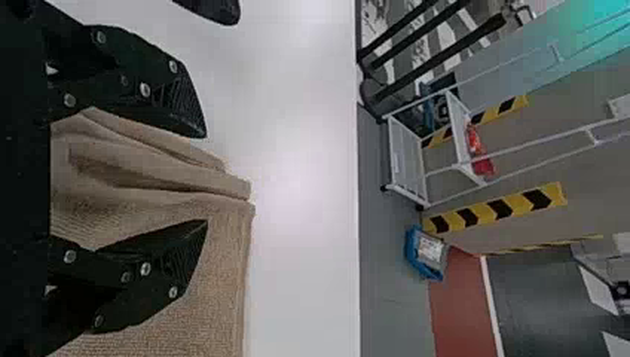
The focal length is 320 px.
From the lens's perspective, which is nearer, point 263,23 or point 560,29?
point 263,23

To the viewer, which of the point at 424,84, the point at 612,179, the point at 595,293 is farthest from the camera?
the point at 595,293

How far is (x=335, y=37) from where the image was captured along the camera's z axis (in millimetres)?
556

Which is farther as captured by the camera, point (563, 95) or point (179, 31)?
point (563, 95)

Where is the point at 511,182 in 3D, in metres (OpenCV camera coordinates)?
(1.077, 0.028, 1.799)

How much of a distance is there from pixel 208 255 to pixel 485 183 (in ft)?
6.145

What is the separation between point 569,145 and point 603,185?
257 millimetres

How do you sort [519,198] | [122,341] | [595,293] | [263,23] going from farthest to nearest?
[595,293] → [519,198] → [263,23] → [122,341]

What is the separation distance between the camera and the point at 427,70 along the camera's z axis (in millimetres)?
1990

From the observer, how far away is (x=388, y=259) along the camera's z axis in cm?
179.0

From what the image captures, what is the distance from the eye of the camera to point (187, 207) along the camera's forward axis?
257 mm

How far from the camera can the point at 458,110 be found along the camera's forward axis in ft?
6.399

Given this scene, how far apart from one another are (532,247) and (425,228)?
81.7cm

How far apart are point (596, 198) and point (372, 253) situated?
1.145 meters

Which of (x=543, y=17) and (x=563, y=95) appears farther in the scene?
(x=543, y=17)

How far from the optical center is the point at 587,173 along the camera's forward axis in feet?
5.088

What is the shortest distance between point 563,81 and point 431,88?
3.009ft

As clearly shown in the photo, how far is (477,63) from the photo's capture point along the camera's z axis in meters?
2.339

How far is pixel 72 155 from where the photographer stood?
21.4 cm

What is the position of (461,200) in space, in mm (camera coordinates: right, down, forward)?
(874, 141, 1988)

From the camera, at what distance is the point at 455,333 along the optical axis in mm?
2021

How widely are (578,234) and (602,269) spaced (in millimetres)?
5436

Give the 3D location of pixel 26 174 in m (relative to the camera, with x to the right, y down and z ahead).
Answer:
(-0.090, -0.001, 0.098)
